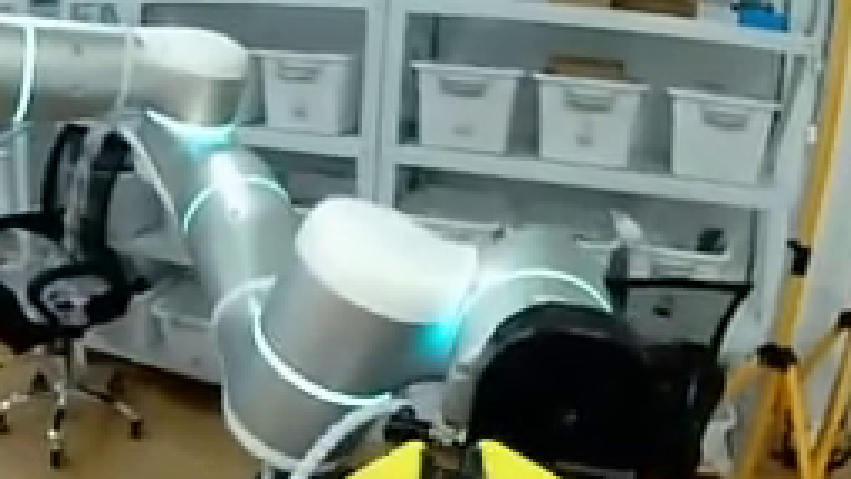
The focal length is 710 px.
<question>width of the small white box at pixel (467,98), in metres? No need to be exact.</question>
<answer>0.24</answer>
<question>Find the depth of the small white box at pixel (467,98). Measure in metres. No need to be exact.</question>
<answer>1.86</answer>
